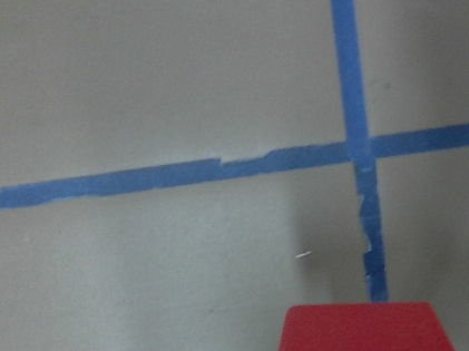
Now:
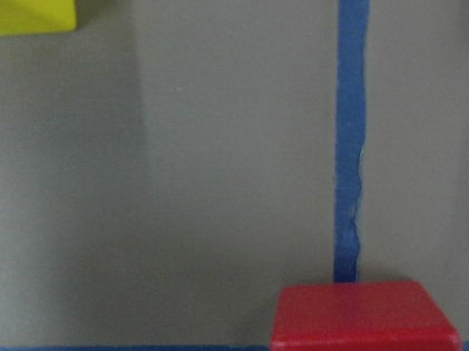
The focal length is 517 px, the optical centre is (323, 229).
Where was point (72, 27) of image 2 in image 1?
out of view
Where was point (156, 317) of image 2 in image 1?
out of view
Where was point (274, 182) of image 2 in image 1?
out of view
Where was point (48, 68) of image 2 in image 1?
out of view
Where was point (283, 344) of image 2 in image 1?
moved
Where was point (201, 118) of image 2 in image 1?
out of view
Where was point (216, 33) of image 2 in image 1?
out of view
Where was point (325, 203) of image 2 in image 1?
out of view
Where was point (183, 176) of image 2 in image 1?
out of view
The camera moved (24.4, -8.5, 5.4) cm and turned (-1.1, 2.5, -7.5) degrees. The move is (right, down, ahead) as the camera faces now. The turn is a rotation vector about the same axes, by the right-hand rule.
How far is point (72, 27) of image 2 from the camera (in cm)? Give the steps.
In image 1: out of view, so can't triangulate
Depth by eye ~ 15.8 cm
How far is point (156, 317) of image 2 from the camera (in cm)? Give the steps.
In image 1: out of view, so can't triangulate
Depth by eye ~ 18.0 cm
